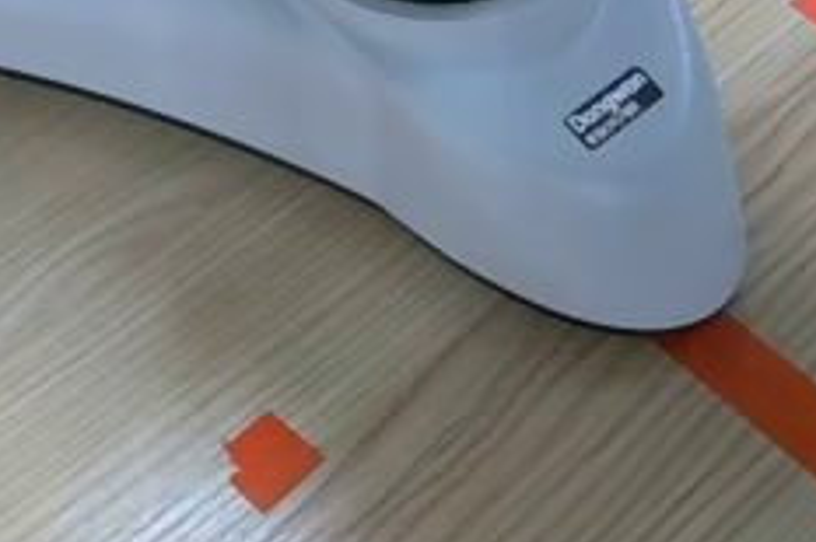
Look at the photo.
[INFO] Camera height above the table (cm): 30.2
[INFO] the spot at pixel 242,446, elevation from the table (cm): 0.0
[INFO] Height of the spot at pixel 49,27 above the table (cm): 3.8
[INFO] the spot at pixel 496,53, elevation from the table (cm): 6.6
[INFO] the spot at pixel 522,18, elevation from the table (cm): 6.9
